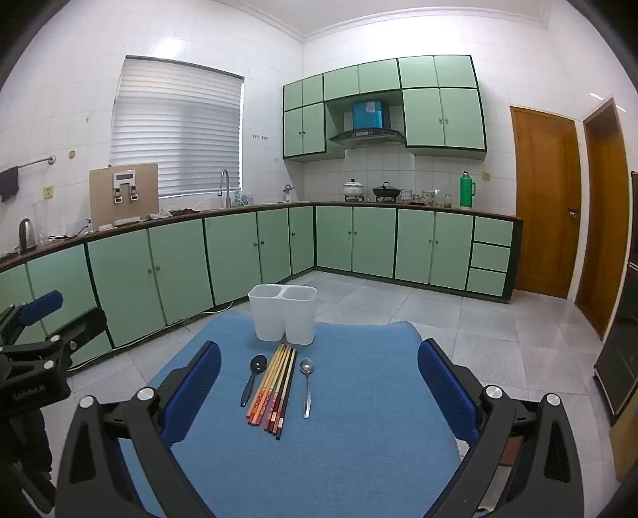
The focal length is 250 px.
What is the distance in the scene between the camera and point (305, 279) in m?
2.588

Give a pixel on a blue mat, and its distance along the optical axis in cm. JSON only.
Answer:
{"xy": [359, 418], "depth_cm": 33.9}

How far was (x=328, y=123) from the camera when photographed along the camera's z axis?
247.2 centimetres

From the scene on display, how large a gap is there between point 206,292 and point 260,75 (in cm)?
262.3

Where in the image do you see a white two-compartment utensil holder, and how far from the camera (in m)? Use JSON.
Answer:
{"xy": [284, 314], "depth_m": 0.532}

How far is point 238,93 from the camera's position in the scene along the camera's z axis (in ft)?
6.837

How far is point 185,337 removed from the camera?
1429 mm

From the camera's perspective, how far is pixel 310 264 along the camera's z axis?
2.779 m

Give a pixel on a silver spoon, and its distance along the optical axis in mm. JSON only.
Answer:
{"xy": [307, 384], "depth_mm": 422}

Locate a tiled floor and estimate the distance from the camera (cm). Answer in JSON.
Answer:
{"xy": [498, 318], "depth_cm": 153.7}

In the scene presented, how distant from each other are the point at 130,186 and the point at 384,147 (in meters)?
2.605

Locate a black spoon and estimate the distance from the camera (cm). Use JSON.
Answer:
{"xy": [252, 377], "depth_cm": 43.4}

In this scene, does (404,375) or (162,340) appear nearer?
(404,375)

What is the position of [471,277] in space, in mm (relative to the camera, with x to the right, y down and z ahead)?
(1373, 56, 1910)

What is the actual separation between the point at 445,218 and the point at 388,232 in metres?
0.574

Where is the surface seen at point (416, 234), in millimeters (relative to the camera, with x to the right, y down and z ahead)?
(897, -343, 2119)

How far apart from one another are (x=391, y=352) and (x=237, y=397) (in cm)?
33.8

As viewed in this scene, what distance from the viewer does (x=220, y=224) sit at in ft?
5.600

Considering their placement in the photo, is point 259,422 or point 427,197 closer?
point 259,422

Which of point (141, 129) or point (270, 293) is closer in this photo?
point (270, 293)

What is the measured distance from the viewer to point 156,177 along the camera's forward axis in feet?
4.555

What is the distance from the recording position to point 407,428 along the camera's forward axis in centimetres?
30.7
